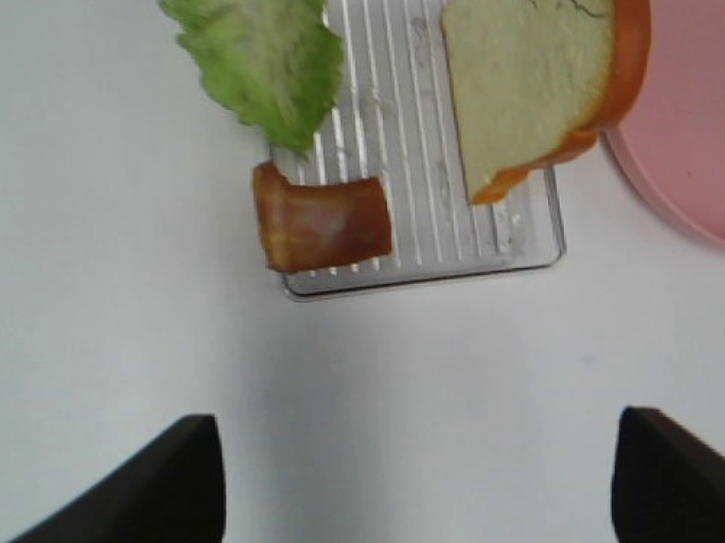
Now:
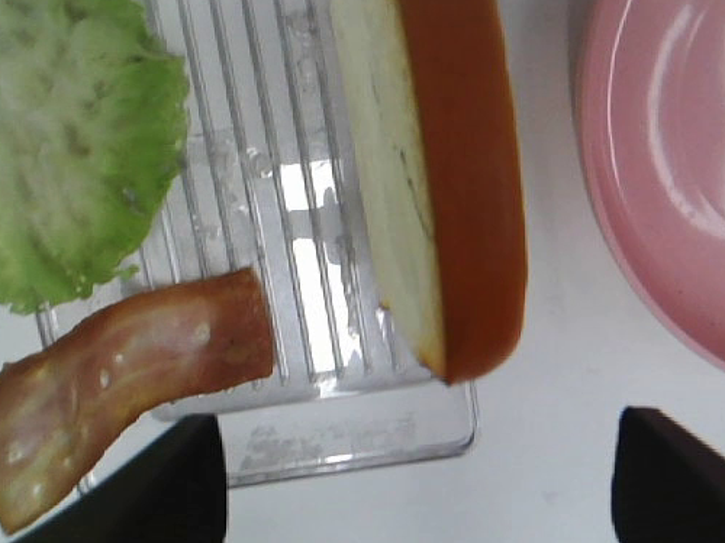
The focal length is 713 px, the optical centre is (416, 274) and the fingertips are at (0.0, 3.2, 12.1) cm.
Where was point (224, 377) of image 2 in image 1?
[355, 254]
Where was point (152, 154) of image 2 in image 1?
[321, 91]
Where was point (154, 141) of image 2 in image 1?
[323, 83]
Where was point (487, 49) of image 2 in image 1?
out of view
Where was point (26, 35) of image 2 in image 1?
out of view
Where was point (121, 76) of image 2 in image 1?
[312, 35]
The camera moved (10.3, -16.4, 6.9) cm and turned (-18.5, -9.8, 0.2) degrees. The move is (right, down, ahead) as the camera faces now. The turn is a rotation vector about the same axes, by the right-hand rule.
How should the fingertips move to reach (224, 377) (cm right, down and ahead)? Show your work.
Same point in image 1: (355, 254)
Lens distortion: small
Without the rotation = (355, 254) rotated by (18.5, 9.8, -0.2) degrees = (478, 12)
Disparity in y = 12 - 377 = -365 px
Pixels from centre = 12 - 274 = -262 px
Depth = (focal length · move down - pixels from centre · move ahead) / disparity = (713 · (-16.4) - (-262) · 6.9) / (-365) = (-11693.2 - (-1807.8)) / (-365) = -9885.4 / (-365) = 27.1 cm
Right of the camera = (x - centre x) · depth / focal length = (224 - 416) · 27.1 / 713 = -7.3 cm
Down from the camera = (y - centre y) · depth / focal length = (377 - 274) · 27.1 / 713 = 3.9 cm
Offset = (right, down, depth) - fingertips = (-7.3, 3.9, 27.1) - (0.0, 3.2, 12.1) = (-7.3, 0.7, 15.0) cm
Between the fingers? no
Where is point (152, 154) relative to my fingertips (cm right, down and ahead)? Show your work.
Same point in image 1: (321, 91)
Lens distortion: small
Without the rotation = (321, 91) rotated by (18.5, 9.8, -0.2) degrees = (438, -184)
Disparity in y = -184 - 154 = -338 px
Pixels from centre = -184 - 274 = -458 px
Depth = (focal length · move down - pixels from centre · move ahead) / disparity = (713 · (-16.4) - (-458) · 6.9) / (-338) = (-11693.2 - (-3160.2)) / (-338) = -8533 / (-338) = 25.2 cm
Right of the camera = (x - centre x) · depth / focal length = (152 - 416) · 25.2 / 713 = -9.3 cm
Down from the camera = (y - centre y) · depth / focal length = (154 - 274) · 25.2 / 713 = -4.2 cm
Offset = (right, down, depth) - fingertips = (-9.3, -4.2, 25.2) - (0.0, 3.2, 12.1) = (-9.3, -7.4, 13.1) cm
Between the fingers? no
